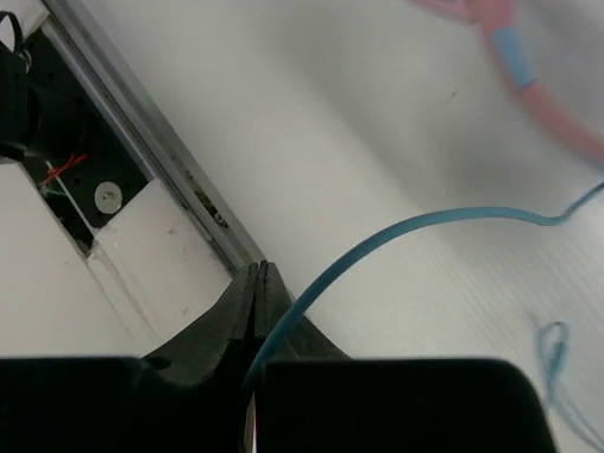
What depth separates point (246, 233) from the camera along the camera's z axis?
0.393 meters

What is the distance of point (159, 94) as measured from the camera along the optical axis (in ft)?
1.348

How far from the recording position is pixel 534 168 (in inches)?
13.00

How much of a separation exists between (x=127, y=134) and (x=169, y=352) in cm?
37.7

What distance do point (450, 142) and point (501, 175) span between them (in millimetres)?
42

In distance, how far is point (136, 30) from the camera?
1.363ft

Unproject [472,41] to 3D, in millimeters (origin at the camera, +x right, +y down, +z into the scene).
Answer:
(122, -133, 337)

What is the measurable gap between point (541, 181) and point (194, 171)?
0.270m

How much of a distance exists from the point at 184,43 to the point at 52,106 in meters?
0.124

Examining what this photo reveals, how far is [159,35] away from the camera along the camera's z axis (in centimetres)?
40.9

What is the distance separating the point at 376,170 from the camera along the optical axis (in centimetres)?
36.1

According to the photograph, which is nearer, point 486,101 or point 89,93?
point 486,101

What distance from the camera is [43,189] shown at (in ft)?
1.502

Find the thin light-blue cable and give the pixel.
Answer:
(417, 222)

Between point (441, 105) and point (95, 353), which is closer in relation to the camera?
point (441, 105)

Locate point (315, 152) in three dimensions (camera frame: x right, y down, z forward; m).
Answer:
(0.010, -0.059, 0.374)

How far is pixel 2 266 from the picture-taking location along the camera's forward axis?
475mm

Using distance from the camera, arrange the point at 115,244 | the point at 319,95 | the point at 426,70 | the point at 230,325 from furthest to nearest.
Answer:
the point at 115,244 > the point at 319,95 > the point at 426,70 > the point at 230,325
